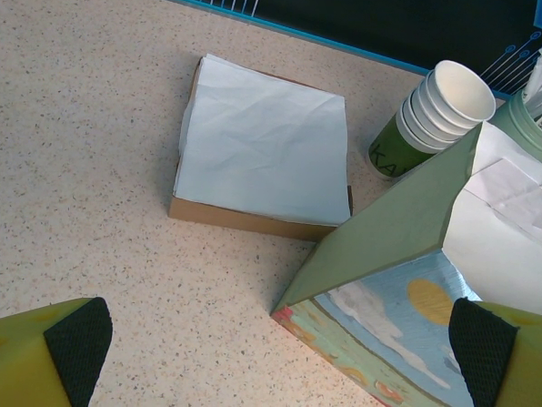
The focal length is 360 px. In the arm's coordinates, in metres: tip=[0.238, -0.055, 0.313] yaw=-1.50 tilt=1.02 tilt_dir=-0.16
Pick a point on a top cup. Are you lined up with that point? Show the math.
Top cup: at (460, 95)
Going straight down, the gripper lands at: (172, 364)
Error right in the image ≈ 0.293 m
Error up in the image ≈ 0.305 m
Image right, in the arm's axes = (cos(yaw), sin(yaw)) = (cos(-1.50), sin(-1.50)) = (0.071, -0.997)
Image up, in the arm's axes = (-sin(yaw), cos(yaw)) = (0.997, 0.071)
Move = error right × image right + error up × image up = 0.293 × (0.071, -0.997) + 0.305 × (0.997, 0.071) = (0.325, -0.270) m
Goal = tip + move = (0.238, -0.055) + (0.325, -0.270) = (0.563, -0.325) m
Distance to move = √(0.325² + (-0.270)²) = 0.423 m
Lined up (within 0.02 m)? 0.423 ≥ 0.02, so no
